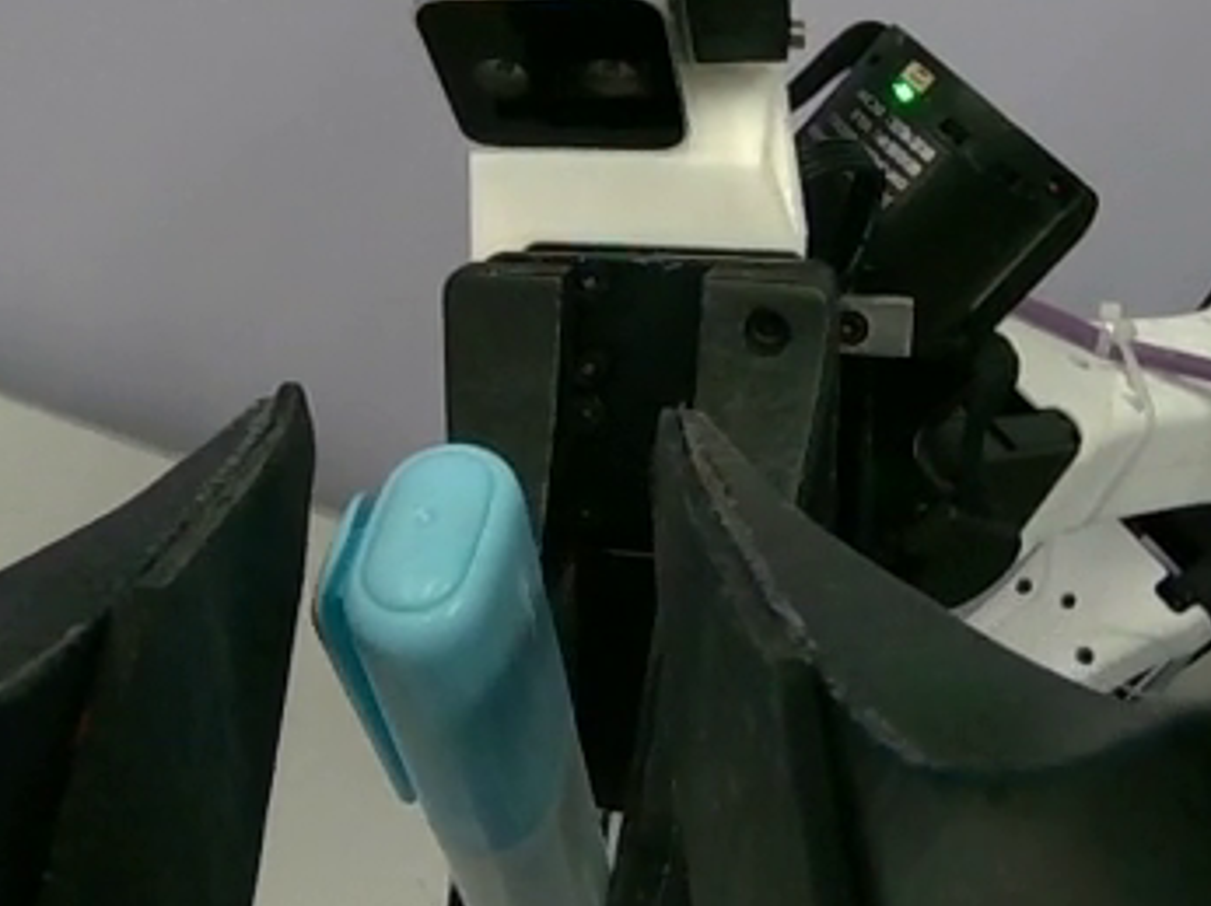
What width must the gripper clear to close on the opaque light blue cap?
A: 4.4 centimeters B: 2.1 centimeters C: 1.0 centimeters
B
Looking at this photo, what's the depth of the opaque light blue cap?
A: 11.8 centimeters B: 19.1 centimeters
A
